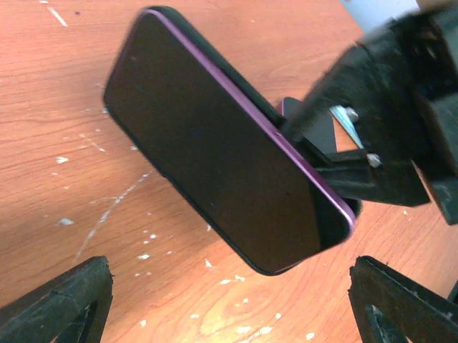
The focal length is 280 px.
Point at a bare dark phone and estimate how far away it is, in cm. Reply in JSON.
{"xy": [207, 138], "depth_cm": 14.4}
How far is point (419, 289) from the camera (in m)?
0.069
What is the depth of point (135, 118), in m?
0.165
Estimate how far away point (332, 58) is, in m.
0.416
